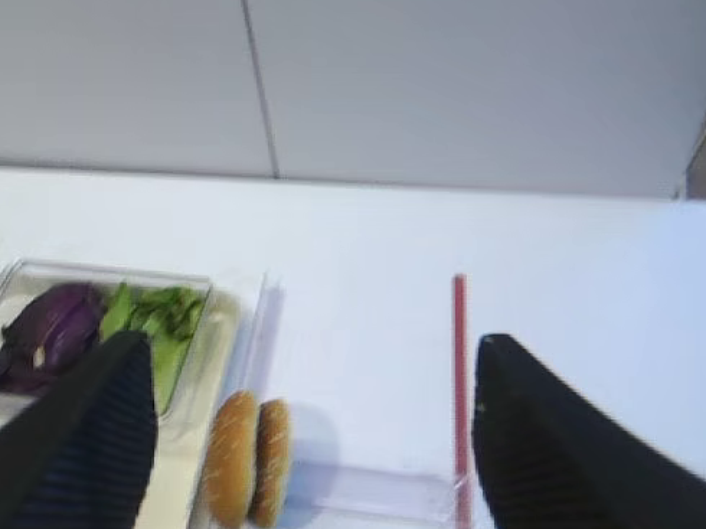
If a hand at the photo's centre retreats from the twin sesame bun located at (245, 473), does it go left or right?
Right.
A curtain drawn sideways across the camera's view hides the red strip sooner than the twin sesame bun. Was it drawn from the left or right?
Right.
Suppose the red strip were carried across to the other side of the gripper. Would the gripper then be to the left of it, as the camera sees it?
No.
